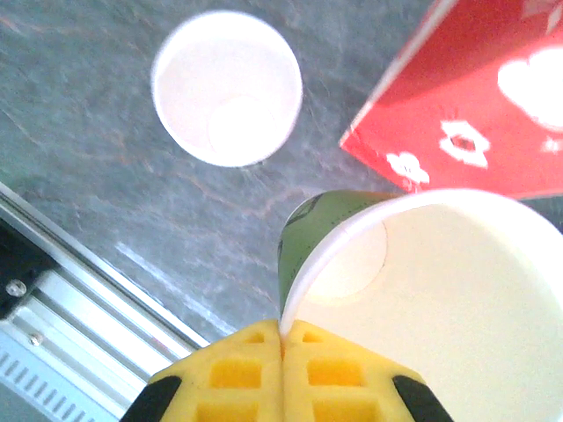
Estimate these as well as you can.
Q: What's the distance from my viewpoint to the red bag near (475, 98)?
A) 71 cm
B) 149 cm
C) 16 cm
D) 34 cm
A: C)
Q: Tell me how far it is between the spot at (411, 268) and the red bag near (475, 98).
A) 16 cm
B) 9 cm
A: B)
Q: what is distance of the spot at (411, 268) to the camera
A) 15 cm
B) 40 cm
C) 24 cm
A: A)
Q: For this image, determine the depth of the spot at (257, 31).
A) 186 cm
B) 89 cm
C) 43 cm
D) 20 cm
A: D)
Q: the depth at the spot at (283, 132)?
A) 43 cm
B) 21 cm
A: B)
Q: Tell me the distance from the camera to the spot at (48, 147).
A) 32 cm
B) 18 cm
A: A)
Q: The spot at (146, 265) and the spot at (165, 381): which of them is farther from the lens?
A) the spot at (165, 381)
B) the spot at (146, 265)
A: B)
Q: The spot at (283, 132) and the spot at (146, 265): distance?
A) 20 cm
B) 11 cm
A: A)
